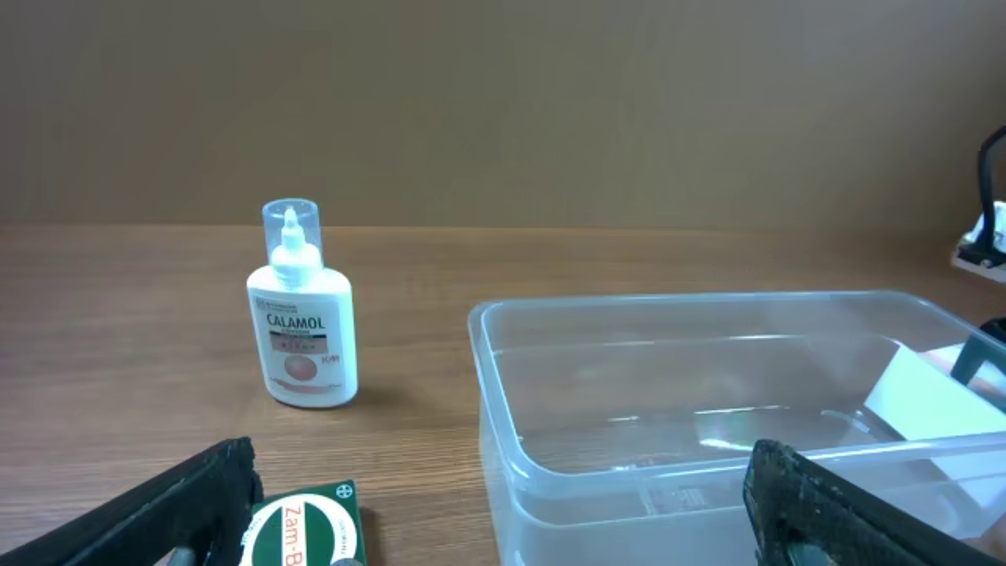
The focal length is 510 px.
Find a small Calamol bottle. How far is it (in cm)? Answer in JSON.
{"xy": [299, 291], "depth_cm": 29.4}
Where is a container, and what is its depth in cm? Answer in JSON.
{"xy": [640, 385], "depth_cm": 34.8}
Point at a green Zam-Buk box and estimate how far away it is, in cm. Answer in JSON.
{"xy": [305, 527], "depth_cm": 23.8}
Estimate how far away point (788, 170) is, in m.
0.678
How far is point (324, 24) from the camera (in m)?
0.501
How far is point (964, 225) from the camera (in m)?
0.778
